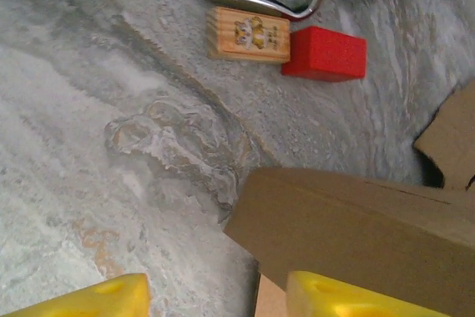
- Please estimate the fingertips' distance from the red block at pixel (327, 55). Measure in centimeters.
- The fingertips are 19.4 cm from the red block at pixel (327, 55).
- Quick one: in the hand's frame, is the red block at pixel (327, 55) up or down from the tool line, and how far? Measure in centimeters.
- For the arm to point straight at the red block at pixel (327, 55), its up/down shift in the gripper's own frame is 4.3 cm up.
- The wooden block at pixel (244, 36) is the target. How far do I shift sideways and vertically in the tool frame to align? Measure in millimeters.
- To center the wooden block at pixel (244, 36) on the tool axis, the gripper moves 18 mm right and 57 mm up.
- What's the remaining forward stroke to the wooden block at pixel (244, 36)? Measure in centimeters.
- 15.9 cm more.
